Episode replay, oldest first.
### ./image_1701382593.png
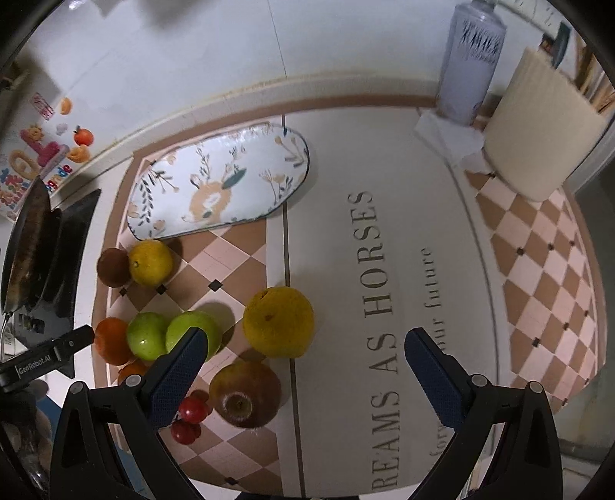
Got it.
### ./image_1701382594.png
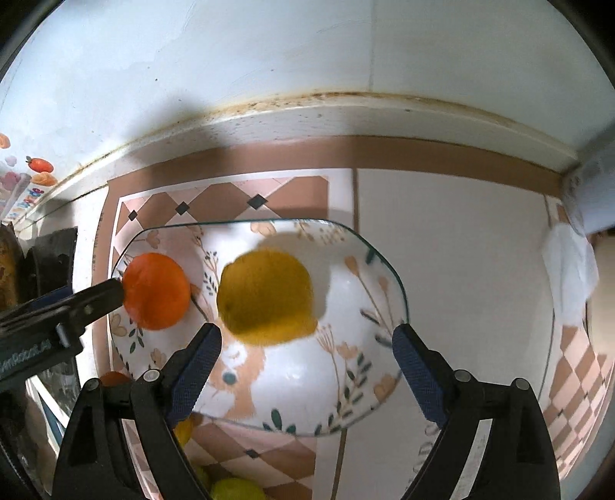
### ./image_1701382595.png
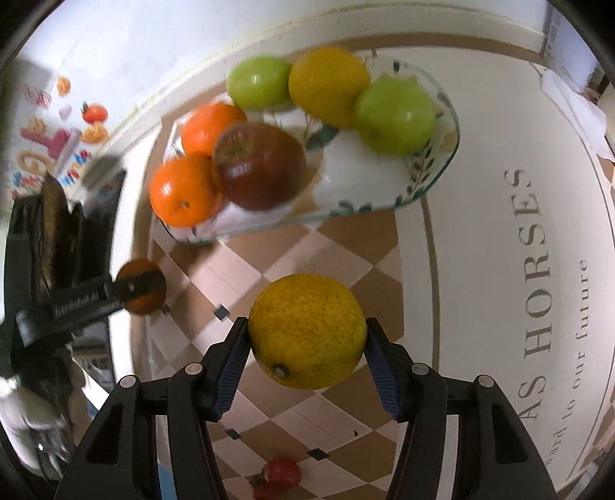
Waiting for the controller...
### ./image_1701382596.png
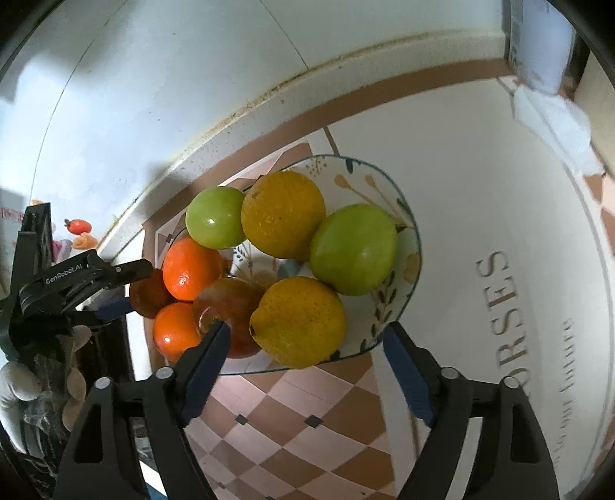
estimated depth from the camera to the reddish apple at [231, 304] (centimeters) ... 15
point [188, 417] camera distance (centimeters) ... 6
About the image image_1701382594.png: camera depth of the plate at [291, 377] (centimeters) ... 17
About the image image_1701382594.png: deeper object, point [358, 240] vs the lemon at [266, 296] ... point [358, 240]
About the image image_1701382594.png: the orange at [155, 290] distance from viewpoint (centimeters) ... 15
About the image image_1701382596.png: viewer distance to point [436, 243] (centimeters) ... 16
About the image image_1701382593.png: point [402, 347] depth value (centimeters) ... 21
